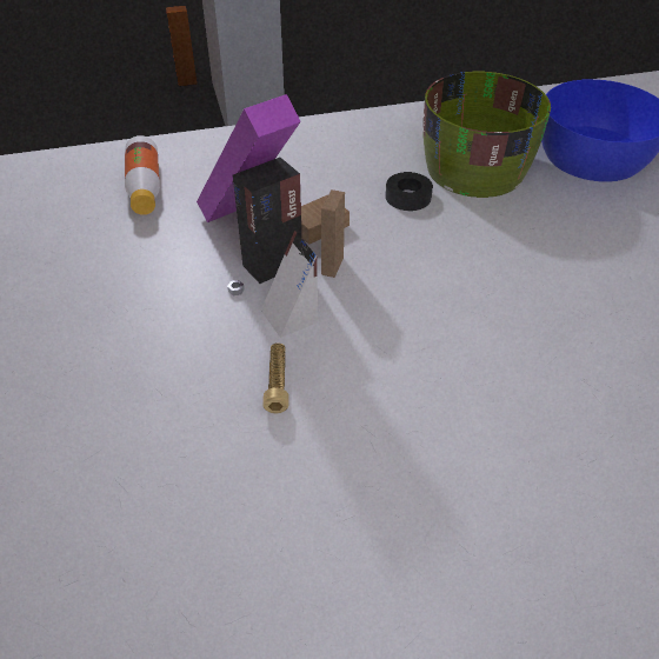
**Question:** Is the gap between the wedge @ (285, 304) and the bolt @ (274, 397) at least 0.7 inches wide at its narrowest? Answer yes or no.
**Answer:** yes

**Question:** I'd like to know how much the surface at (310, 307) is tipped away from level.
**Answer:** approximately 90 deg

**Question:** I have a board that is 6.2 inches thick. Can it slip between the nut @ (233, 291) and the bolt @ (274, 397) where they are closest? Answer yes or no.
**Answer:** no

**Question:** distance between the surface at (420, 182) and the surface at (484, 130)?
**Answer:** approximately 6.4 inches

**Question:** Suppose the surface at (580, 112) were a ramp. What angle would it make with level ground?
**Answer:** approximately 71 deg

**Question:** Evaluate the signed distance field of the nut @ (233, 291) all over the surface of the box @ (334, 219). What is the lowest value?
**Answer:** approximately 3.6 inches

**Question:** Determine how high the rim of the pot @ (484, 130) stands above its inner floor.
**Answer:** approximately 4.0 inches

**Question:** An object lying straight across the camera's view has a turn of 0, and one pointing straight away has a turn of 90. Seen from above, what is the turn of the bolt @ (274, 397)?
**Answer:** approximately 89 deg

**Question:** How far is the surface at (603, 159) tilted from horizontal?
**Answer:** approximately 82 deg

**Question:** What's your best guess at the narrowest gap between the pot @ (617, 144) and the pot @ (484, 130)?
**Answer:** approximately 0.5 inches

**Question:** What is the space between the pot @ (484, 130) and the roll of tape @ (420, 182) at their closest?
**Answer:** approximately 0.6 inches

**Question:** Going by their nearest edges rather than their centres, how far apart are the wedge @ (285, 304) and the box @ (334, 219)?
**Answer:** approximately 1.8 inches

